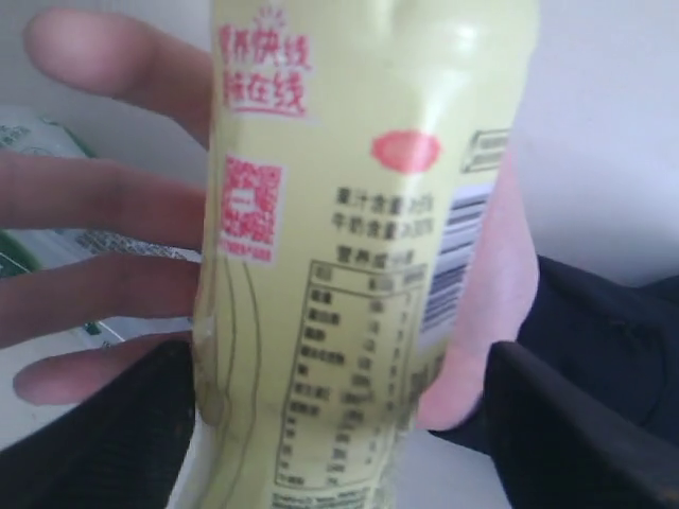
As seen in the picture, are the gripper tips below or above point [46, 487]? above
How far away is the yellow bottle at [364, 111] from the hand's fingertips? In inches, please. approx. 2.6 in
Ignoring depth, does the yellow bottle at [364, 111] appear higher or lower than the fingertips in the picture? higher
